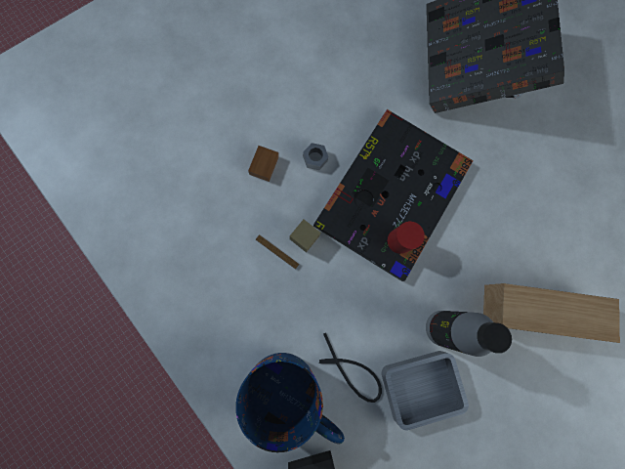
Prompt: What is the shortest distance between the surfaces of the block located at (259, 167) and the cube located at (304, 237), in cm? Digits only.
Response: 7.8

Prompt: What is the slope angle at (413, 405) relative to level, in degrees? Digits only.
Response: 0

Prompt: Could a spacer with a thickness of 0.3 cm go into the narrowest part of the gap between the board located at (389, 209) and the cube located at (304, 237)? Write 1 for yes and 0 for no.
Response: 1

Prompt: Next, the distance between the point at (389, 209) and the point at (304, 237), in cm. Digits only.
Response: 12.9

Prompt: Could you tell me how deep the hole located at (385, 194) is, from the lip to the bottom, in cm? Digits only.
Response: 1.3

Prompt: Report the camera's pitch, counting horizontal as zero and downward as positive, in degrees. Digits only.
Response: 79

